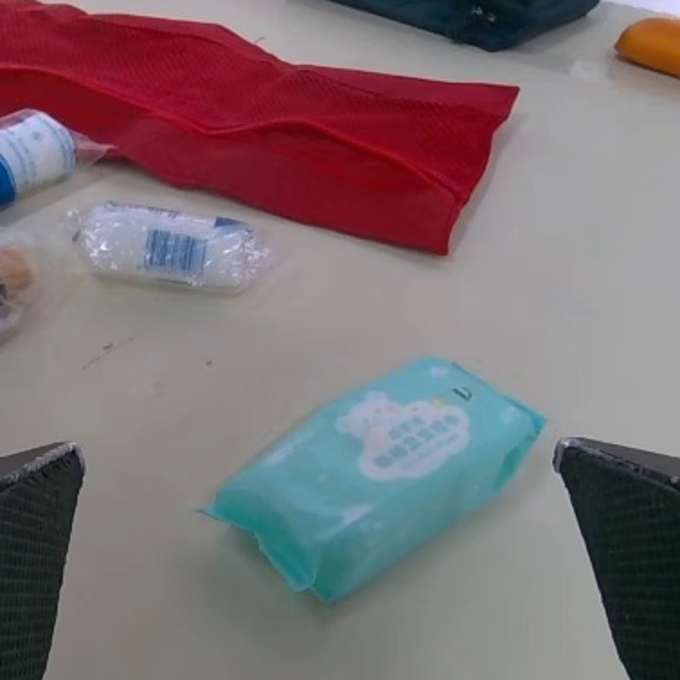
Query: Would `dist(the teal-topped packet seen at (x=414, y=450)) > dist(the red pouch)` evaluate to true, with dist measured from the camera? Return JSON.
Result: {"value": "no"}
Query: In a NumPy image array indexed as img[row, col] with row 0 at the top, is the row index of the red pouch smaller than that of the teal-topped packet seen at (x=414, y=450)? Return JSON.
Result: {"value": "yes"}
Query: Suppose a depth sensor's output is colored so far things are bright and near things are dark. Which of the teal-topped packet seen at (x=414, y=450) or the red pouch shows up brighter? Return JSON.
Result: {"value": "the red pouch"}
